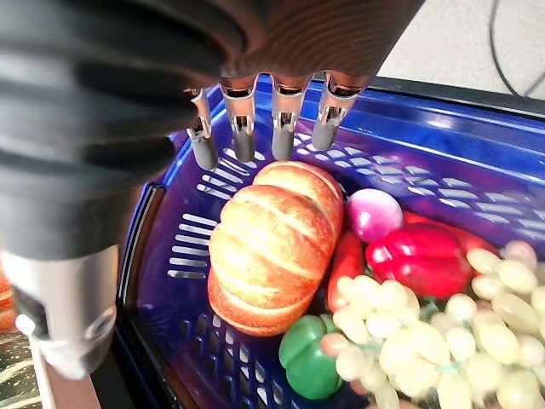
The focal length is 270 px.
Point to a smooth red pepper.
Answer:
(421, 260)

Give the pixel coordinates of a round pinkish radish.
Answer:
[375,214]

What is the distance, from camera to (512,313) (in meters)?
0.196

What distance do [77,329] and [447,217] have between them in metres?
0.300

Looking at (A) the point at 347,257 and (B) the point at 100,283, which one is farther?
(A) the point at 347,257

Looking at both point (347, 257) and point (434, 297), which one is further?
point (347, 257)

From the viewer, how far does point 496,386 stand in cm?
17.7

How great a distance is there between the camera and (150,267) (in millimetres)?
319

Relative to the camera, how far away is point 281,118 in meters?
0.150

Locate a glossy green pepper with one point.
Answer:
(311, 359)

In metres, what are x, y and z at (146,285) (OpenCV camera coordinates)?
(-0.130, 0.080, 0.309)

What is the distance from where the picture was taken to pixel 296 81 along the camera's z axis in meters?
0.118

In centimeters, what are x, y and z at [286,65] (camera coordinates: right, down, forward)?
(0.8, -4.6, 8.2)

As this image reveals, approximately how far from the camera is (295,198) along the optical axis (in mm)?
257

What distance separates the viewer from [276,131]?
0.163m

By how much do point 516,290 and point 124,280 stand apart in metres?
0.355

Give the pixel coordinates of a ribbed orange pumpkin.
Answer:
(272, 243)

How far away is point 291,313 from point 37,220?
26.4cm

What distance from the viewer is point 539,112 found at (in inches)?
5.58

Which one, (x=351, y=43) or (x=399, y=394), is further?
(x=399, y=394)

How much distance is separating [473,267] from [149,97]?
292 millimetres
